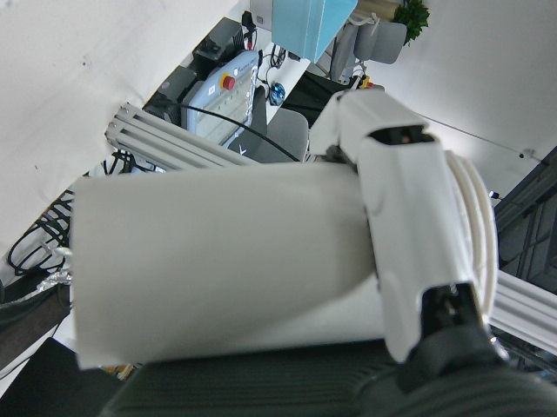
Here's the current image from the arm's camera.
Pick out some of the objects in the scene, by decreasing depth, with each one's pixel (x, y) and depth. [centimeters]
1. light blue box: [305, 28]; 101.5 cm
2. aluminum profile: [168, 146]; 60.9 cm
3. aluminum profile: [524, 310]; 47.2 cm

